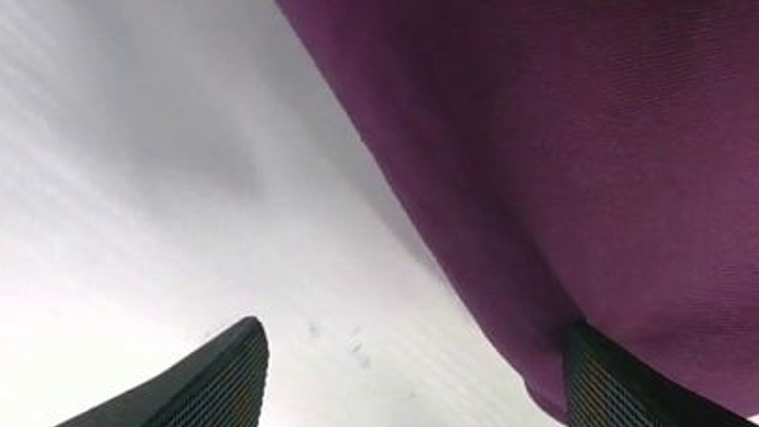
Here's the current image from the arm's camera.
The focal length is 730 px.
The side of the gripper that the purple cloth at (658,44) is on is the right.
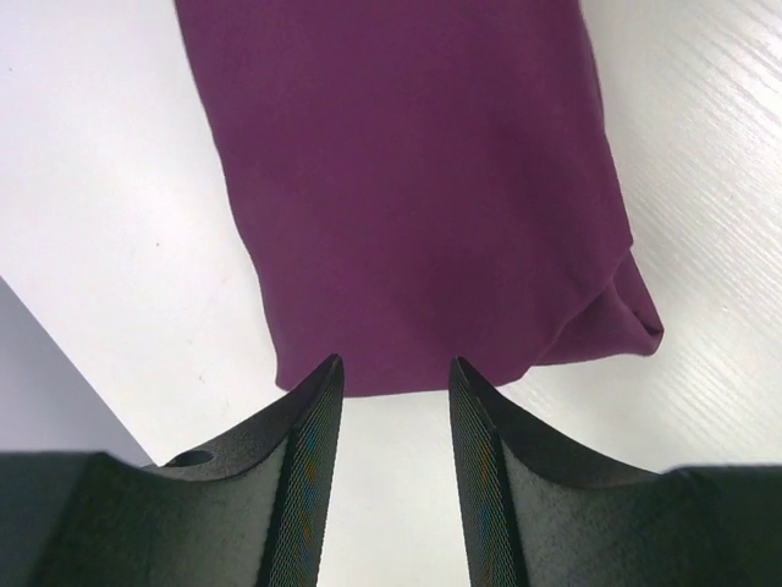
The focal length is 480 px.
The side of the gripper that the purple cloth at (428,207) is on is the right.
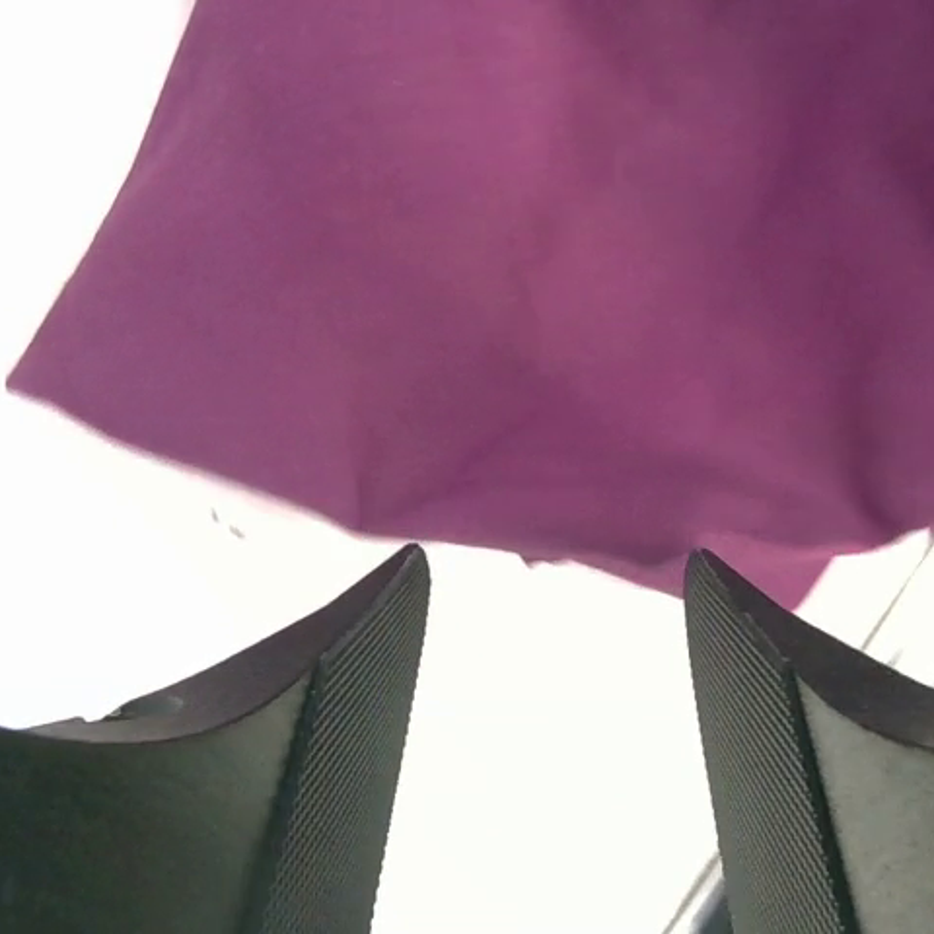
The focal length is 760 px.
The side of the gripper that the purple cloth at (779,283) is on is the right.
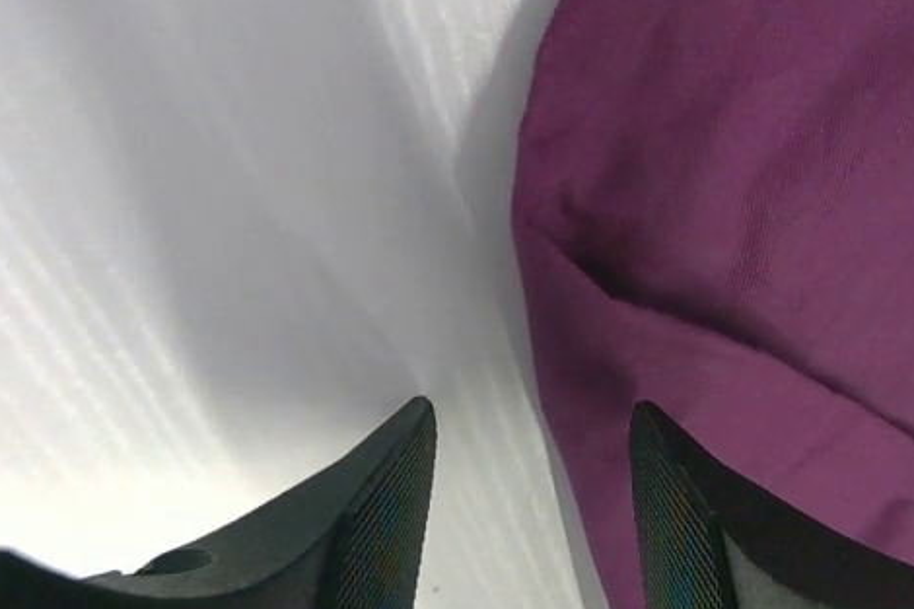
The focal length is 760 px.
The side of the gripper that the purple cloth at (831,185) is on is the right.
